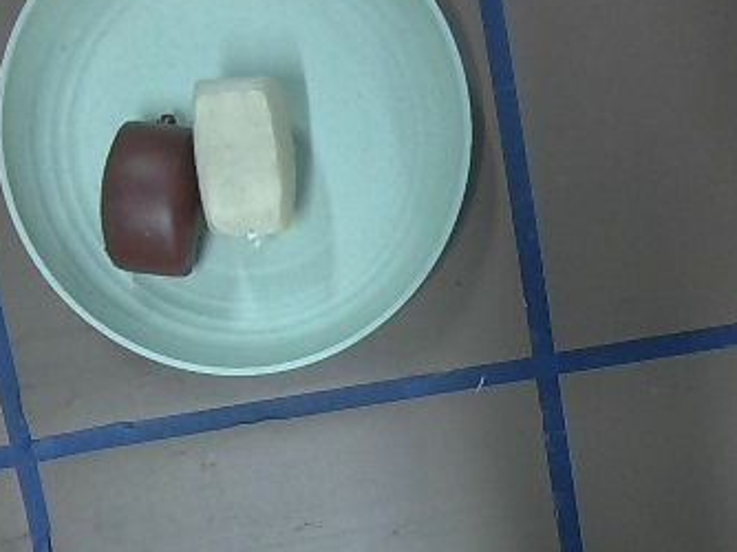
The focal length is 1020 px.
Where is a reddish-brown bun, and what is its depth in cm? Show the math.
Pixel: (151, 197)
Opposite edges: (151, 122), (151, 274)
Span in the image = 274 - 122 = 152 px
Real span ~ 6.2 cm
Distance = focal length * real span / span in the image = 1020 * 6.2 / 152 = 41.6 cm
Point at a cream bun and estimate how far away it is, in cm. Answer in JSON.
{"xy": [248, 157], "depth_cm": 40.6}
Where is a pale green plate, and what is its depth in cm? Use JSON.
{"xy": [367, 208], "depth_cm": 44.9}
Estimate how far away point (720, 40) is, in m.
0.441
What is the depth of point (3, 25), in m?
0.446
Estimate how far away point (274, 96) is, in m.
0.409
